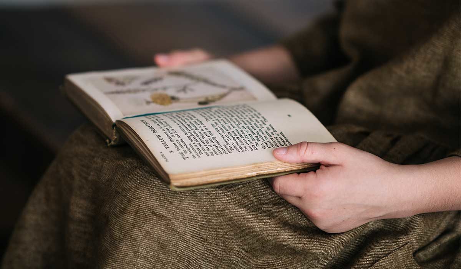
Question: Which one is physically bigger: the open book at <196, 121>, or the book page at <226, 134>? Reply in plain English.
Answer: In the comparison of the open book at <196, 121> and the book page at <226, 134>, the larger is the open book.

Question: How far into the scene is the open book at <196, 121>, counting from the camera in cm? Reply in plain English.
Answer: In camera coordinates, the open book at <196, 121> has a depth of 51.0 cm.

